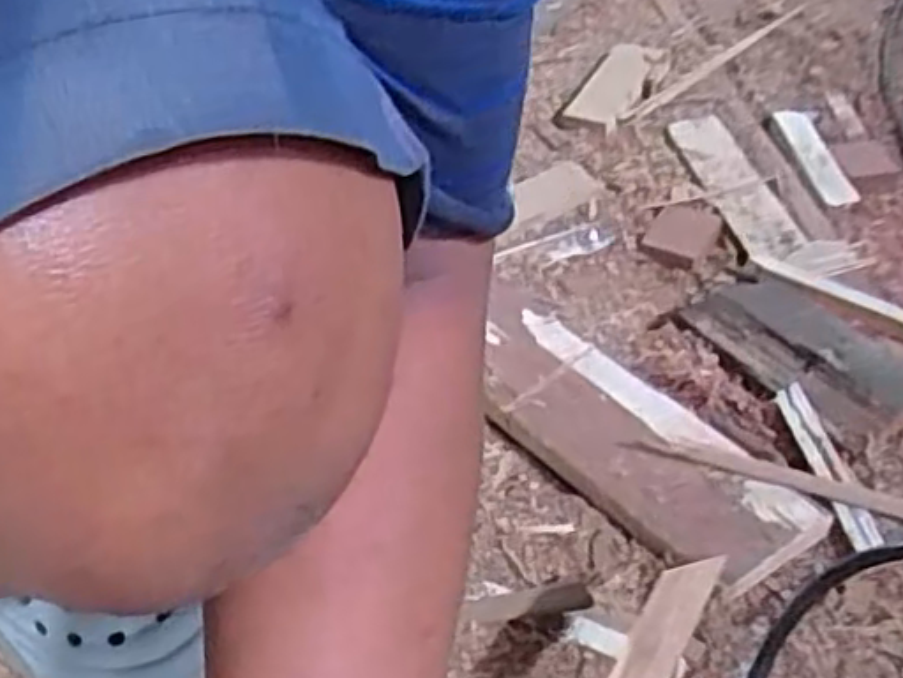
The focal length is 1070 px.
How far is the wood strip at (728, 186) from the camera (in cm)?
73.6
